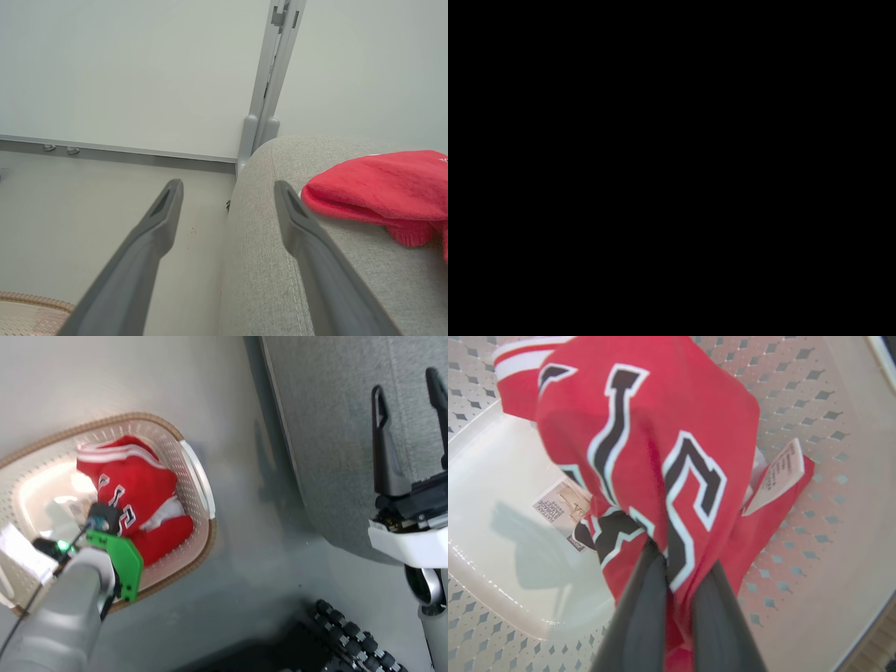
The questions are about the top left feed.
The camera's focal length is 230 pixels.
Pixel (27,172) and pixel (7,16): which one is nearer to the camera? pixel (7,16)
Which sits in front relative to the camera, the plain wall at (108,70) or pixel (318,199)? pixel (318,199)
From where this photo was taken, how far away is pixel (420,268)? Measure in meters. 0.175
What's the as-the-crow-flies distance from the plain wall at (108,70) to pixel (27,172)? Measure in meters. 0.431
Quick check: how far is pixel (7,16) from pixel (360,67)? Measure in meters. 0.882
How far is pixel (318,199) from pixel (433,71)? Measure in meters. 0.659
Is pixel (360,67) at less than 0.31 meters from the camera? Nope.
